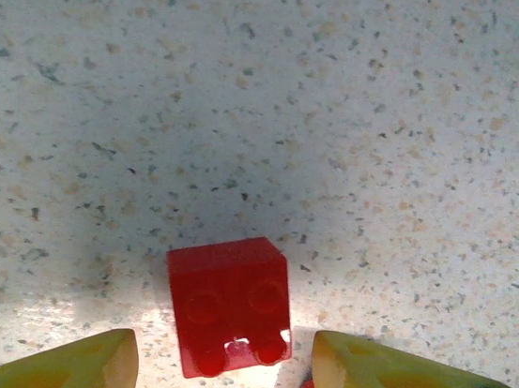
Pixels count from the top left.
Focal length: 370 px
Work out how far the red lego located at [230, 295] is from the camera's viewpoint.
9.3 centimeters

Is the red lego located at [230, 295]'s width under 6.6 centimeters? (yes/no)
Yes

